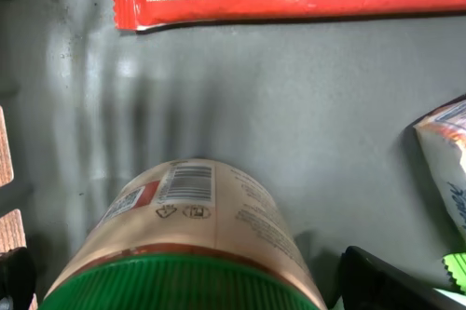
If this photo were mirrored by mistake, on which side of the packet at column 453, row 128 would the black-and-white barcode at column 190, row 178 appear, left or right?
Right.
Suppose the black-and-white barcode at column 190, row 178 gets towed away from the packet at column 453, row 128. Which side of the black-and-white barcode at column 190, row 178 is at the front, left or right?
Left.
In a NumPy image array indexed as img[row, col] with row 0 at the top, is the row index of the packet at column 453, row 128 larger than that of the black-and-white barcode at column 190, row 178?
No.
